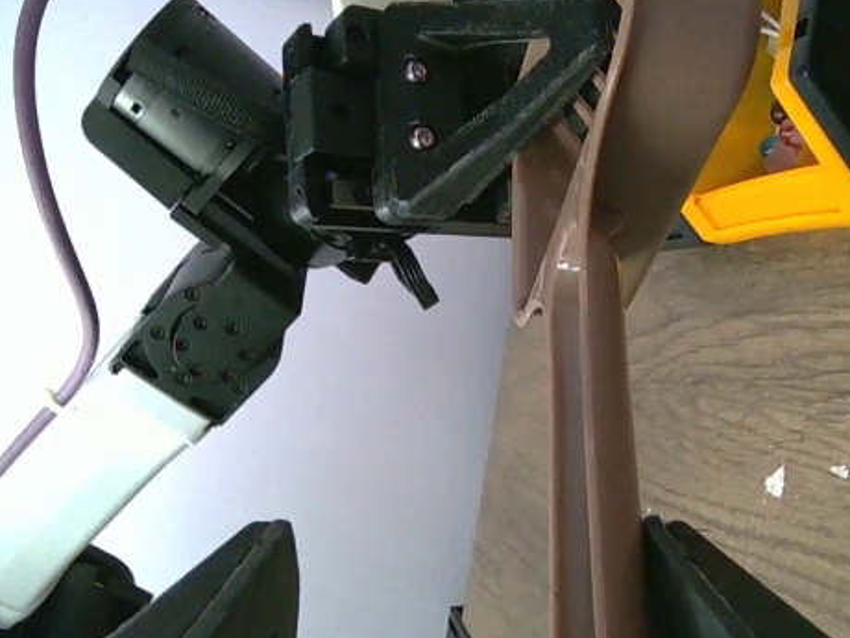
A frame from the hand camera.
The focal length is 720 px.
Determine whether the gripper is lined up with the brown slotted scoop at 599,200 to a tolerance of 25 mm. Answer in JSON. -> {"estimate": false}
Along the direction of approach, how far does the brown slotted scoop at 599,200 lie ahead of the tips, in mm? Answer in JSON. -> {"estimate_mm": 47}
